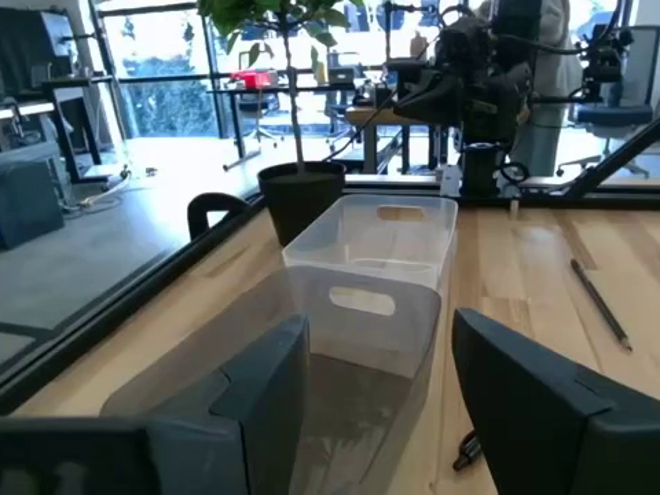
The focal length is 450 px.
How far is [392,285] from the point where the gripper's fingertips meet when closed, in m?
0.231

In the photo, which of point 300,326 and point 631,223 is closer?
point 300,326

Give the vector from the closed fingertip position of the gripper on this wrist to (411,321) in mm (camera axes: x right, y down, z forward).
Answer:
(51, 37, 232)

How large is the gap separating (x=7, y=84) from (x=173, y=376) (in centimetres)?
420.0

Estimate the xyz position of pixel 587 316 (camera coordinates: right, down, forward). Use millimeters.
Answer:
(247, 67, 420)

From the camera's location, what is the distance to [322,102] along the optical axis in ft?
10.295

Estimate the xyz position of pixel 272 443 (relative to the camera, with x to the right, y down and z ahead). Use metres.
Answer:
(-0.009, 0.032, 0.072)

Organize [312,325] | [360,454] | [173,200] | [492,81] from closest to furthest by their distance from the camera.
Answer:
[360,454]
[312,325]
[492,81]
[173,200]

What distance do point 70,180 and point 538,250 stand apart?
393.0 cm

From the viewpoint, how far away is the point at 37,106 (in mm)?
3112

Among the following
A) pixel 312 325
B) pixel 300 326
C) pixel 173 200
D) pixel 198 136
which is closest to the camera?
pixel 300 326

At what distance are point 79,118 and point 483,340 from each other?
4481mm

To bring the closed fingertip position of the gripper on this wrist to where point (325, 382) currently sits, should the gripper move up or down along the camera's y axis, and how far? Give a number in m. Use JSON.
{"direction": "down", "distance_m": 0.089}

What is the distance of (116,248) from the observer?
2699 millimetres

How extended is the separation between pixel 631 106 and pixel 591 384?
4.269 metres

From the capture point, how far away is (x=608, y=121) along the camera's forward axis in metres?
3.452

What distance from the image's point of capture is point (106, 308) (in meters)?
0.459

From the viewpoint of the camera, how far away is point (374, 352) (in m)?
0.371

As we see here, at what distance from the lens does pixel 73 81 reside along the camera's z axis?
356.2 cm

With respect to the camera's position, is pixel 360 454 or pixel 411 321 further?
pixel 411 321

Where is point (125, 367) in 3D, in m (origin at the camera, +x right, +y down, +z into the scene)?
(-0.180, 0.106, 0.393)

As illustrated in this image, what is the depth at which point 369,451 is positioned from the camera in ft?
0.967

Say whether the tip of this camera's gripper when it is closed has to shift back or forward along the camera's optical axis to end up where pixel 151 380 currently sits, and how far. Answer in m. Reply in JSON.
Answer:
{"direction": "forward", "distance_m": 0.151}

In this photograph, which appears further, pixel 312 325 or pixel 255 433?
pixel 312 325

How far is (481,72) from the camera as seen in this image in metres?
0.529

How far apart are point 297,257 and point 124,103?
4.547 meters

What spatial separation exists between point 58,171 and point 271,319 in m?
3.642
